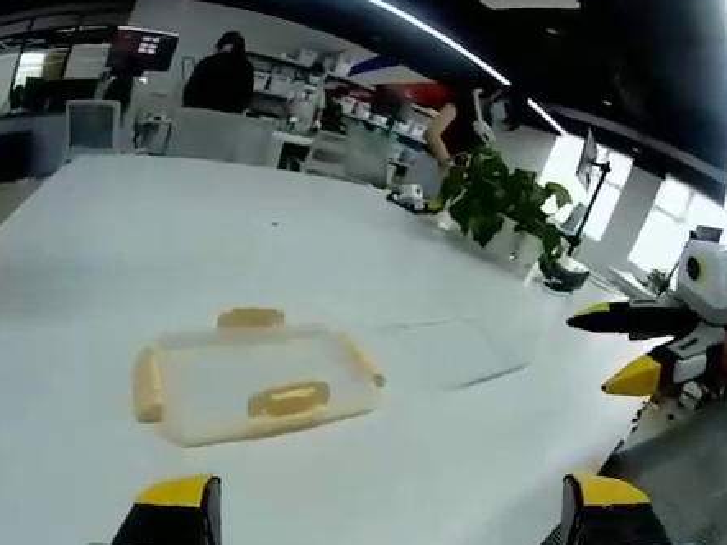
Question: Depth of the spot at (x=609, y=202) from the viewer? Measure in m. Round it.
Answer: 4.56m

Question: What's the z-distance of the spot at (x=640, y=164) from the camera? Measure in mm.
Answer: 4134mm

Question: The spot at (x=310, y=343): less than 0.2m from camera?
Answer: No

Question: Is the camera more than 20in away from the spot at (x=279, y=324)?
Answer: No

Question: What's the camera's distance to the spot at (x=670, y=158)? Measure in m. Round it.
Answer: 3.71m

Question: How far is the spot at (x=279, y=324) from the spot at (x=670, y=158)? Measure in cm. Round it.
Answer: 627cm

